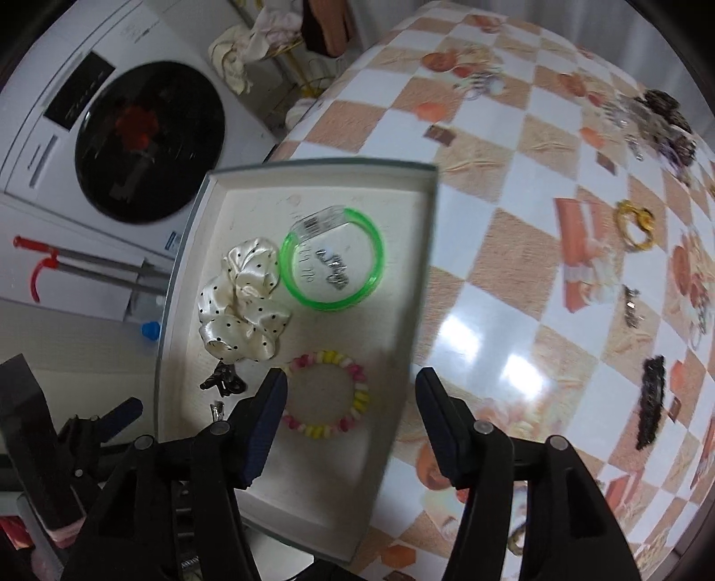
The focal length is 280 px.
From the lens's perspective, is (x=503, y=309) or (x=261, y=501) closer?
(x=503, y=309)

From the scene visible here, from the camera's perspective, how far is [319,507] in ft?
0.582

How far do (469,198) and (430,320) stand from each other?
10.0 cm

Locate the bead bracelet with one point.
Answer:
(328, 393)

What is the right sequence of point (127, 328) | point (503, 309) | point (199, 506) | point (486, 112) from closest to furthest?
point (199, 506), point (503, 309), point (486, 112), point (127, 328)

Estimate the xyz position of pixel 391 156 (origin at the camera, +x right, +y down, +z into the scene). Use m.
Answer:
(0.035, -0.126, 0.207)

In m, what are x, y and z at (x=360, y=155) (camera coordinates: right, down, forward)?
(0.009, -0.130, 0.215)

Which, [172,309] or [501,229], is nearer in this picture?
[501,229]

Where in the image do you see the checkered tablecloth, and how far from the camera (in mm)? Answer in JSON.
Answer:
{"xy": [513, 250], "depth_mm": 172}

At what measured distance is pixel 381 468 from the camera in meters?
0.170

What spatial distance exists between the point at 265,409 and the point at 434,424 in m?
0.059

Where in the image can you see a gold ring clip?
[634, 223]

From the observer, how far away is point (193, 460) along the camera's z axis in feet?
0.193

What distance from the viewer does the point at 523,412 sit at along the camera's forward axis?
0.501ft

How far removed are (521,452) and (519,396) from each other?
0.366ft

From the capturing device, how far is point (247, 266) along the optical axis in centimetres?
18.8

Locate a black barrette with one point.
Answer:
(650, 407)

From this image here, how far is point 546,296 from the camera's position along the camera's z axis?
160 millimetres

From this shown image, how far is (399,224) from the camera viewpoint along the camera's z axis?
0.194 m

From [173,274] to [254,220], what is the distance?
9.0 cm

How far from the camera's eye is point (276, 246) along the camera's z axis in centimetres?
21.5
